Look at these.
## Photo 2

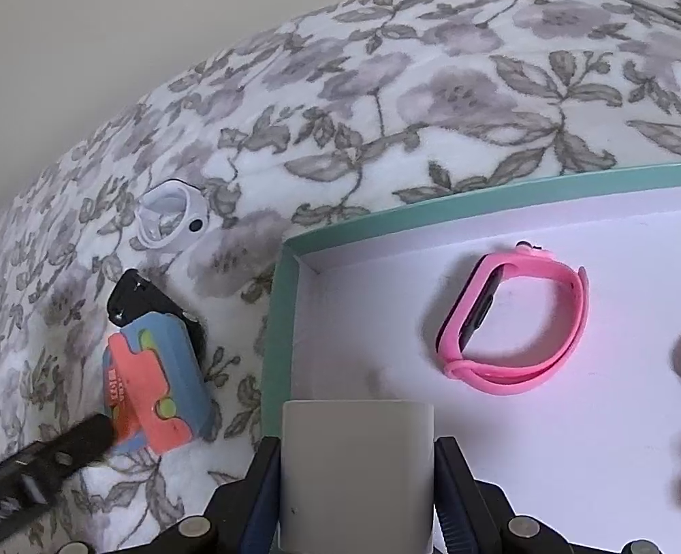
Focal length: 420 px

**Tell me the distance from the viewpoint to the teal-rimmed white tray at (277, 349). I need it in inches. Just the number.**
6.9

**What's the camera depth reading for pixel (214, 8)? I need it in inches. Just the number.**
15.1

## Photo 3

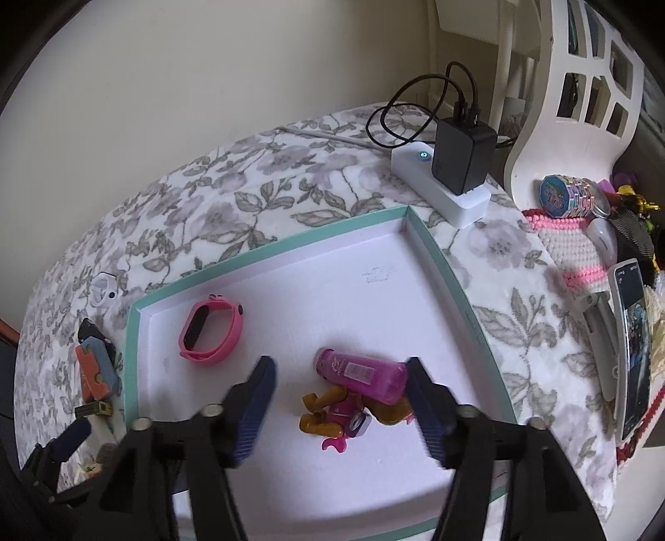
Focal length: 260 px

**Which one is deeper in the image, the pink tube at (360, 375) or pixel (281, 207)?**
pixel (281, 207)

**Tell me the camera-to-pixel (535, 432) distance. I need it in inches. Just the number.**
2.2

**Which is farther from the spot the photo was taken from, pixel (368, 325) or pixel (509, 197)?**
pixel (509, 197)

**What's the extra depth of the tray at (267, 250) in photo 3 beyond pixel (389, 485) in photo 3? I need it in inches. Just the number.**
2.9

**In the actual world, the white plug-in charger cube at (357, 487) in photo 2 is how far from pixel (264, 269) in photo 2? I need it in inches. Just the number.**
6.2

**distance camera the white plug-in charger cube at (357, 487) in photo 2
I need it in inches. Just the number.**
3.8

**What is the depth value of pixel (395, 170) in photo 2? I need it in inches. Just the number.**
8.8

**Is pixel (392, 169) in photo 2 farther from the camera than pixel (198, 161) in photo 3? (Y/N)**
N

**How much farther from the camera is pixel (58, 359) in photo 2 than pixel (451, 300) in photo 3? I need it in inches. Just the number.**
4.8

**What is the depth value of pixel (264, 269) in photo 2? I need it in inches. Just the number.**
9.2

